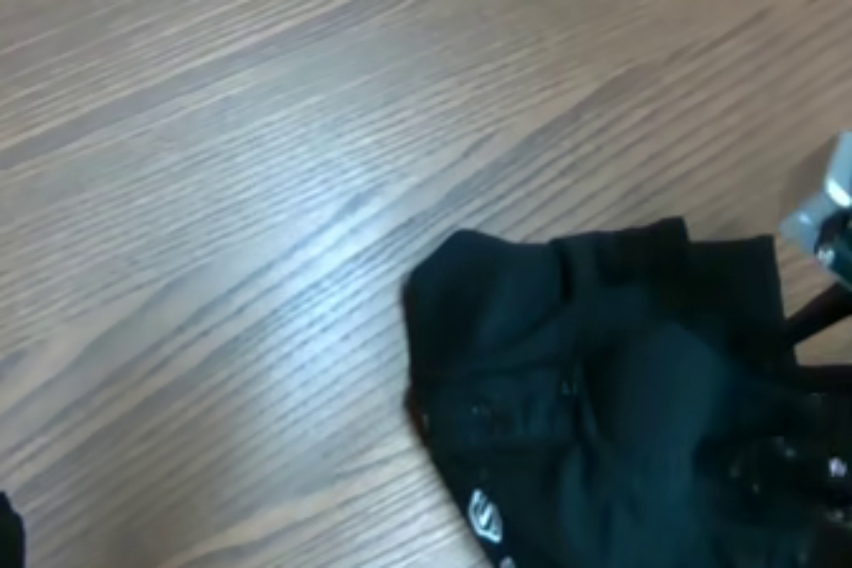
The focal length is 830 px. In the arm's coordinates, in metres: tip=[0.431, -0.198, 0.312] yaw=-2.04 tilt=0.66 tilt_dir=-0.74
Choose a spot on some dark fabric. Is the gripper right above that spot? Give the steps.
Dark fabric: pixel (594, 335)
Going straight down, the gripper lands at: (282, 422)
Offset right in the picture: about 0.133 m
Offset up in the picture: about 0.042 m
Picture right, in the arm's axes = (cos(yaw), sin(yaw)) = (cos(-2.04), sin(-2.04)) = (-0.452, -0.892)
Picture up, in the arm's axes = (-sin(yaw), cos(yaw)) = (0.892, -0.452)
Move = offset right * picture right + offset up * picture up = 0.133 * (-0.452, -0.892) + 0.042 * (0.892, -0.452) = (-0.023, -0.138) m
Target = tip + move = (0.431, -0.198) + (-0.023, -0.138) = (0.408, -0.336) m
Length of the move = sqrt((-0.023)^2 + (-0.138)^2) = 0.140 m
Lined up (within 0.02 m)? 0.140 >= 0.02, so no
